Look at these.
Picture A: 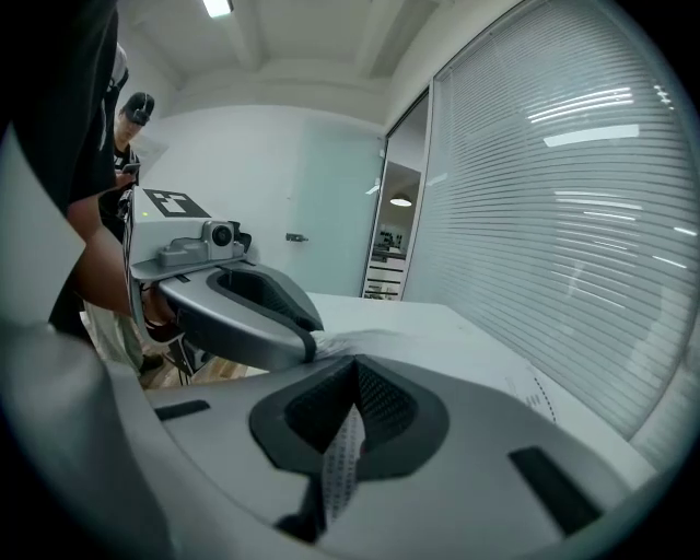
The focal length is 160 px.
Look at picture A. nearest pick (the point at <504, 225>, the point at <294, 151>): point at <504, 225>
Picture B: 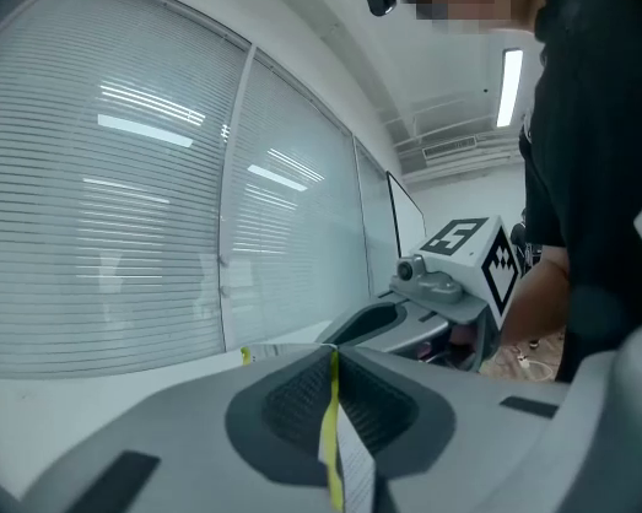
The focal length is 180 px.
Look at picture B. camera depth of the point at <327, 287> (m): 0.951
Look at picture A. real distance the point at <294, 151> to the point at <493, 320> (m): 1.910
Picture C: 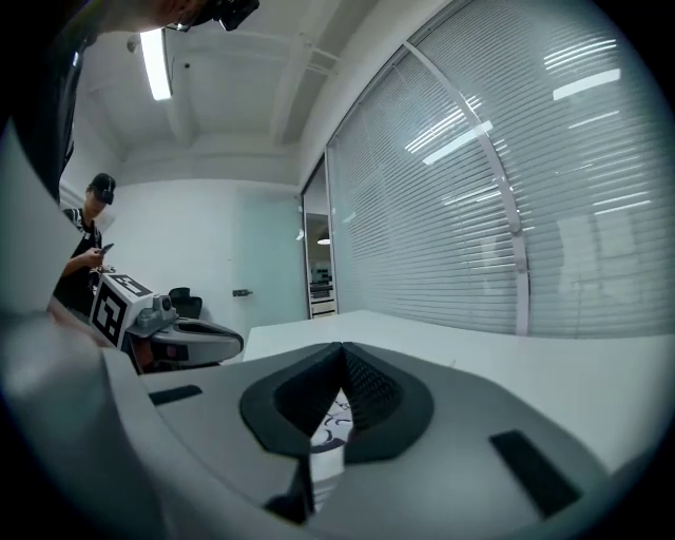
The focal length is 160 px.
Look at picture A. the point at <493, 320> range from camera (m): 0.421
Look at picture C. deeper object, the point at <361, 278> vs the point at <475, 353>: point at <361, 278>
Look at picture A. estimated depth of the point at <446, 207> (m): 0.664
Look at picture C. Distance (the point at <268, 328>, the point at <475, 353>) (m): 0.662
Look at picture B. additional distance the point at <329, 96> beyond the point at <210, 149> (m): 0.762
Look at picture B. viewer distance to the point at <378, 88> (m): 2.017
